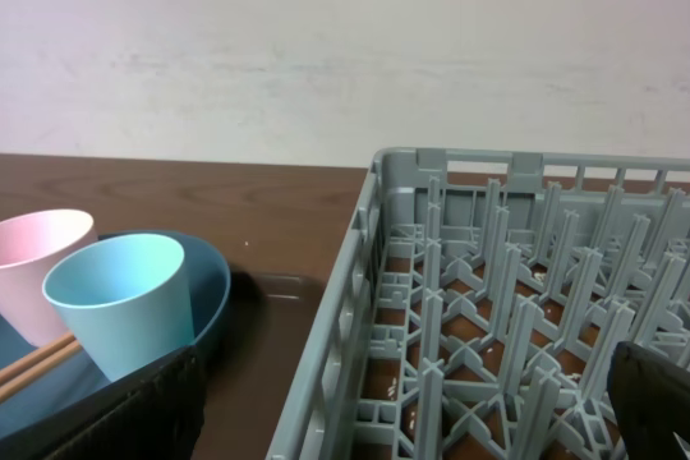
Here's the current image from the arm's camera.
To keep the light blue cup in view, which half of the photo should you cover, the left or right?
A: left
B: right

B

Where should a robot be, right or left of the blue plate seen at (76, 378), to push it away from the side edge of the picture it's nearest?
A: right
B: left

B

Which way, left or right, should a helper shove the light blue cup, as seen by the camera, so the gap between it and the gripper shrinks?
A: left
B: right

B

